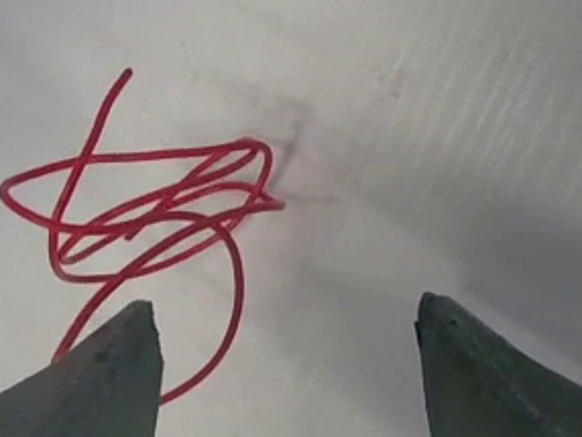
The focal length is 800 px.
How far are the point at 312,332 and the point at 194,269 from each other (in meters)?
0.04

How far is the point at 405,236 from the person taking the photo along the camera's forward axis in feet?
0.55

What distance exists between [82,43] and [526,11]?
12.6 cm

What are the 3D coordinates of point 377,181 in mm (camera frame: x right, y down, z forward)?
(19, -8, 171)

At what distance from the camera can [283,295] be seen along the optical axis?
0.609ft

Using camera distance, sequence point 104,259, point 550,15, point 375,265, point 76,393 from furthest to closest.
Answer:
point 104,259 > point 375,265 > point 550,15 > point 76,393

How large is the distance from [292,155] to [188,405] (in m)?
0.07

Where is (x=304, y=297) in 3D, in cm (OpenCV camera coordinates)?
(0.3, 1.8, 18.3)

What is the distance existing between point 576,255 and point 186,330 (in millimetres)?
100

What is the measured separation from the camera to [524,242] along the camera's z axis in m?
0.15

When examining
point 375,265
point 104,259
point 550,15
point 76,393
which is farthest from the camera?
point 104,259

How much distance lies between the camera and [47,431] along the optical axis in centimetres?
8.7

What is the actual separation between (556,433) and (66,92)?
0.593 feet

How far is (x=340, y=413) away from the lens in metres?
0.18

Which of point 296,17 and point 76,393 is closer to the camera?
point 76,393

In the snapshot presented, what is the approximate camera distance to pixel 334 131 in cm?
17.7

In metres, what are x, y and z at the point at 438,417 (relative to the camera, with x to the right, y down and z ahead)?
(0.025, 0.034, 0.135)

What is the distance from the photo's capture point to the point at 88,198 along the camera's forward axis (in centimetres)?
22.2

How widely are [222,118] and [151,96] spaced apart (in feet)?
0.08

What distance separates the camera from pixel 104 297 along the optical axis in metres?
0.22

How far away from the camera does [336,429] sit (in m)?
0.18

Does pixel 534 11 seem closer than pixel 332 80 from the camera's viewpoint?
Yes
